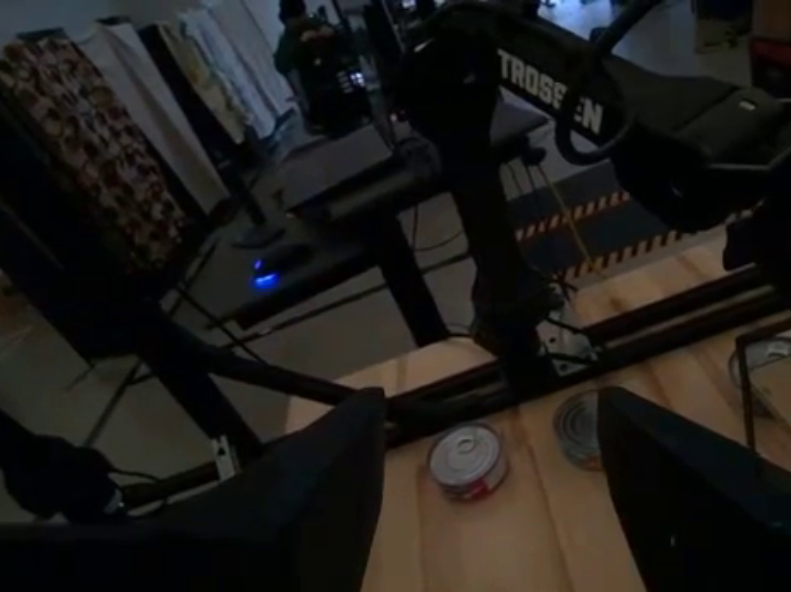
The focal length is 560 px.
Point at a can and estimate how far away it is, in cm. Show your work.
Pixel: (469, 465)
Opposite edges: (434, 480), (501, 446)
Apparent size = √((501 − 434)² + (480 − 446)²) = 75 px
Real size ≈ 8.1 cm
Distance = focal length × real size ÷ apparent size = 560 × 8.1 ÷ 75 = 60.5 cm
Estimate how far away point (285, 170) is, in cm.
139.4
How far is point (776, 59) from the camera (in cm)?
240.1
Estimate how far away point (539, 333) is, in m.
0.712
